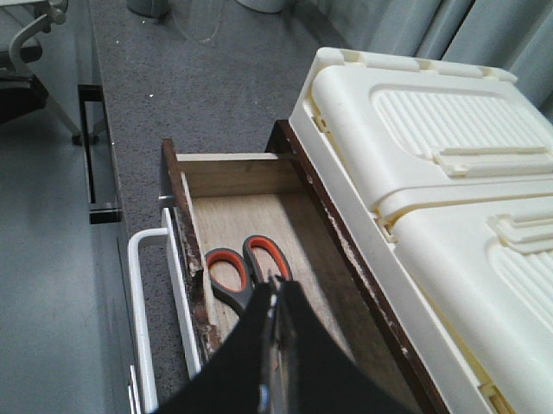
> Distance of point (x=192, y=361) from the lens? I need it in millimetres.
Looks like 251mm.
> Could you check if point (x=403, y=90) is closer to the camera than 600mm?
Yes.
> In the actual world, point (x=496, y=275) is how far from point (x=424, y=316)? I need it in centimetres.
4.4cm or so.
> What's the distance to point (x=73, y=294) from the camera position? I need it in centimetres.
136.3cm or so.
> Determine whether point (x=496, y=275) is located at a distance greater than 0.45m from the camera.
No.
